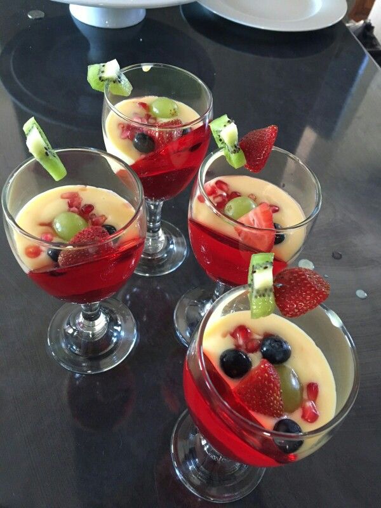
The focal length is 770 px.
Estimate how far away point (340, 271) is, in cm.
55.7
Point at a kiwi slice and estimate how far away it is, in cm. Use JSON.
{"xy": [261, 285], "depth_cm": 39.7}
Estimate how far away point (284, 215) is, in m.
0.494
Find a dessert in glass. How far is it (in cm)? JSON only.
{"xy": [244, 223], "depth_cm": 46.0}
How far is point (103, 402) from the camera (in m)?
0.463
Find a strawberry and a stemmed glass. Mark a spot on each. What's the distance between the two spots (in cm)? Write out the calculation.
Strawberry: pixel (261, 390), depth: about 38.0 cm
Stemmed glass: pixel (237, 438), depth: about 37.3 cm
Difference in the image plane: about 2.5 cm
Depth difference = 38.0 - 37.3 = 0.7 cm
Total distance = sqrt(difference in the image plane^2 + depth difference^2) = sqrt(2.5^2 + 0.7^2) = 2.6 cm
